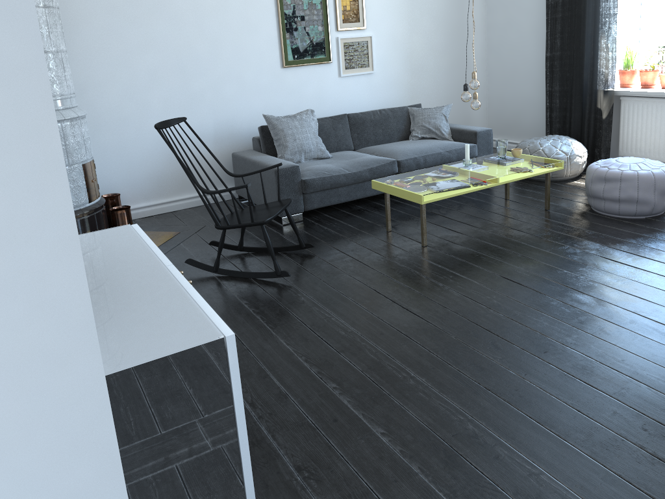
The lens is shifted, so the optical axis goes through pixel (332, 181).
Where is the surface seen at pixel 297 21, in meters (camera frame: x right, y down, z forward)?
(-0.34, -1.59, 5.67)

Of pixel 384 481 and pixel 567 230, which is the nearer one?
pixel 384 481

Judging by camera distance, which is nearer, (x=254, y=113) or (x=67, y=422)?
(x=67, y=422)

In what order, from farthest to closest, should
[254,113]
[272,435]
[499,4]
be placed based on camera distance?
[499,4] > [254,113] > [272,435]

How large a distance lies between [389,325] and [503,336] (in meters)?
0.56

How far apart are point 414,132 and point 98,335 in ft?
18.7

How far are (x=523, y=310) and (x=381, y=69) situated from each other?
3.81m

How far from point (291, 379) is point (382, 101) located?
14.0ft

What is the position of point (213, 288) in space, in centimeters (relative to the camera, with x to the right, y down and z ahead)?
(-74, 66, 356)

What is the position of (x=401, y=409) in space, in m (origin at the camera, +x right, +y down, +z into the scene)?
(0.27, 0.90, 2.26)

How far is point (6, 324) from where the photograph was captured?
1.75 feet

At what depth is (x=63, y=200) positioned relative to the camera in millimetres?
539

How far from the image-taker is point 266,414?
7.54ft

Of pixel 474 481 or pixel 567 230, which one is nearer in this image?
pixel 474 481

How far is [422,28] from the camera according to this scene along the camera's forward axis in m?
6.44

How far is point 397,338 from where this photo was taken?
2799 mm

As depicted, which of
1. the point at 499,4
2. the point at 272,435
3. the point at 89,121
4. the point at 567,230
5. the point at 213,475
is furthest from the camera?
the point at 499,4

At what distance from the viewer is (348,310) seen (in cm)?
313

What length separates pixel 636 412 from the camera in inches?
84.4

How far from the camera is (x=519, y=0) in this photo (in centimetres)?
641

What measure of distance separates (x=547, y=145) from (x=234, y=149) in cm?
298

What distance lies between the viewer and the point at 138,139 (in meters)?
5.10

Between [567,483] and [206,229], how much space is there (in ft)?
11.3
